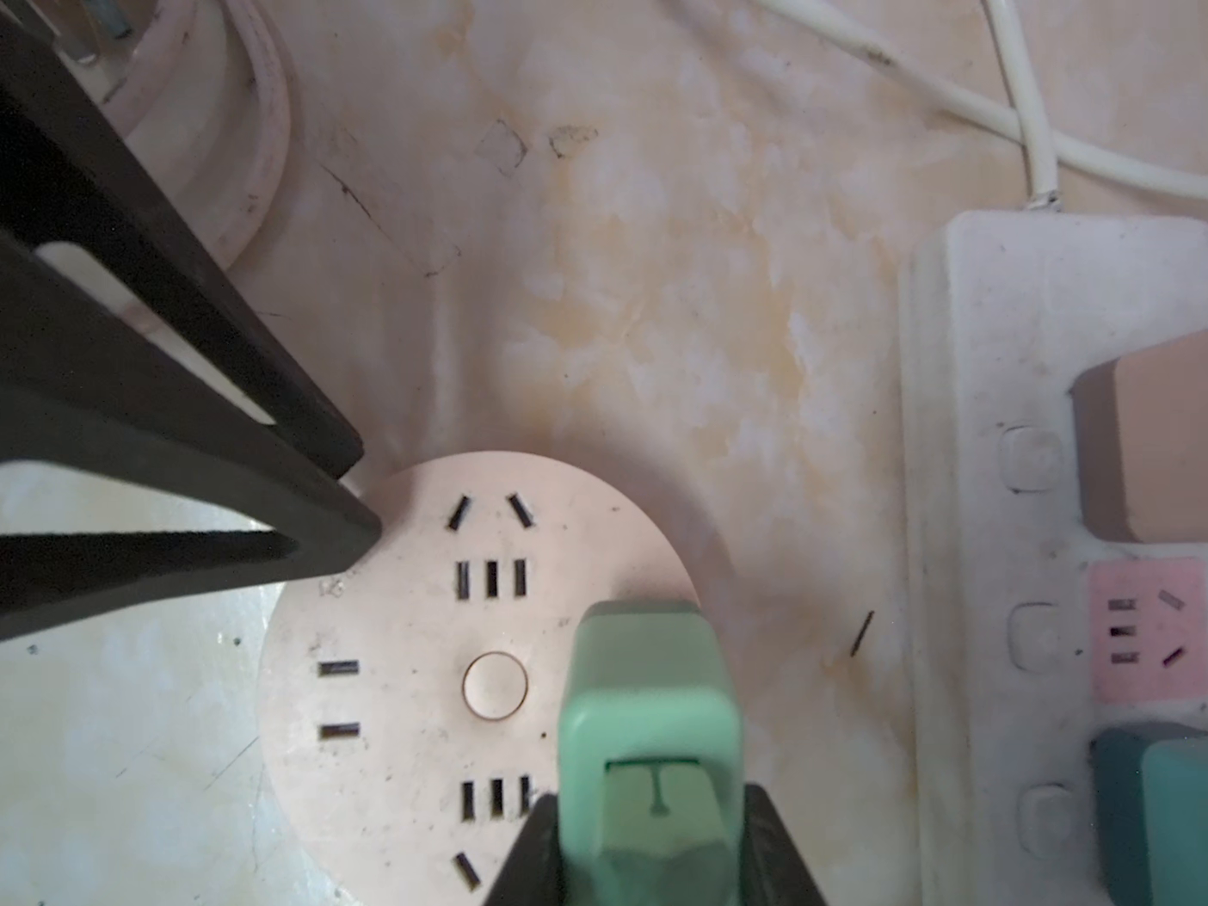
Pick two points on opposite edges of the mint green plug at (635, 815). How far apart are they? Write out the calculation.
Real size ≈ 2.6 cm
Endpoints: (558, 815), (743, 815)
Size in the image = 743 - 558 = 185 px
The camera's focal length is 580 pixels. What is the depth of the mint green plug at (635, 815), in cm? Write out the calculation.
Distance = focal length · real size / size in the image = 580 · 2.6 / 185 = 8.2 cm
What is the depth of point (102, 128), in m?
0.091
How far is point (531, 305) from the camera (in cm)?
16.2
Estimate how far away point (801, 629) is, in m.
0.168
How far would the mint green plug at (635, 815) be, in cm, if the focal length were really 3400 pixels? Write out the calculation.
Distance = focal length · real size / size in the image = 3400 · 2.6 / 185 = 47.8 cm
